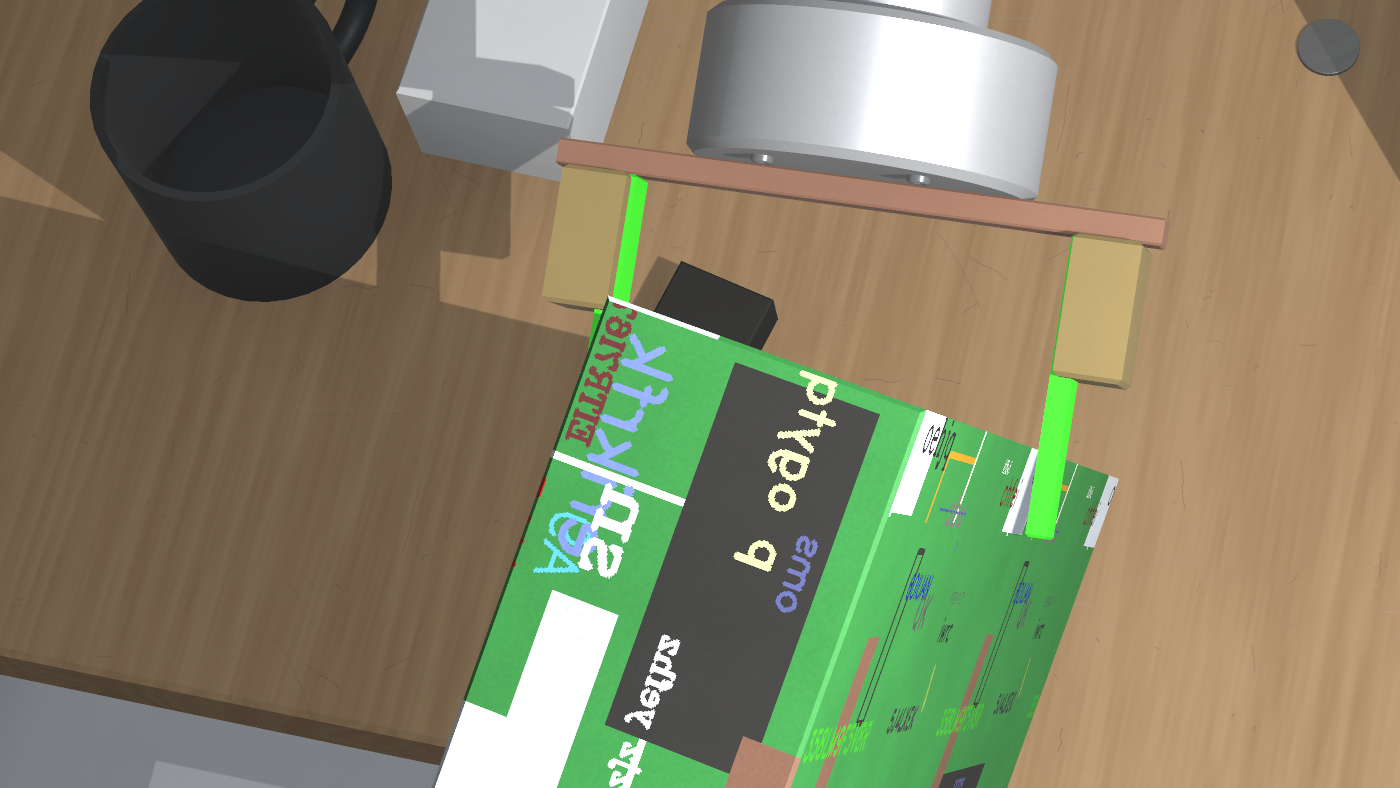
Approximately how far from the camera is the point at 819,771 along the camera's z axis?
1.954ft

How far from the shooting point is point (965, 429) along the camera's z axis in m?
0.616

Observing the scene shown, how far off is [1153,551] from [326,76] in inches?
11.99

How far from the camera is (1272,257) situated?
1040 millimetres

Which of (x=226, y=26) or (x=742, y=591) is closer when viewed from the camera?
(x=742, y=591)

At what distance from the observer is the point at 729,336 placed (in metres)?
1.033

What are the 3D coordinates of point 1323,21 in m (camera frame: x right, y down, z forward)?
(0.198, -0.118, 1.065)

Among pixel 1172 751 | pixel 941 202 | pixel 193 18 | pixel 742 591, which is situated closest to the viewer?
pixel 742 591

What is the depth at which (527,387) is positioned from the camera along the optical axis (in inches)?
41.44

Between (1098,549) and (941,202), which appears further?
(1098,549)

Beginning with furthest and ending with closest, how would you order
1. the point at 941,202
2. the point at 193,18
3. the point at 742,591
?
the point at 193,18
the point at 941,202
the point at 742,591

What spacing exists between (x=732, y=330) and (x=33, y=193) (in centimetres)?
24.2

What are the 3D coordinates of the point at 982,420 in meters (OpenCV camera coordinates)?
(0.087, 0.008, 1.031)

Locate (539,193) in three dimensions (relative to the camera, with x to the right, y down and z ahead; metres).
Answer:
(-0.052, -0.064, 1.077)

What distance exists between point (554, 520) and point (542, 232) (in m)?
0.491

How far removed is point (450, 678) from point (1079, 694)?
0.190 m

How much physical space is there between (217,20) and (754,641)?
528 mm

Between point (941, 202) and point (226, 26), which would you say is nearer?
point (941, 202)

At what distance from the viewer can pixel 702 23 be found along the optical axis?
43.04 inches

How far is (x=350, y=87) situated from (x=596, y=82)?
8.0 cm

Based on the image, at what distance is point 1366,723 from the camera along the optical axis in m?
0.982

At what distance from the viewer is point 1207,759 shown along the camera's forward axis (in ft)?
3.227

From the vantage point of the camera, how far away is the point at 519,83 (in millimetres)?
1042
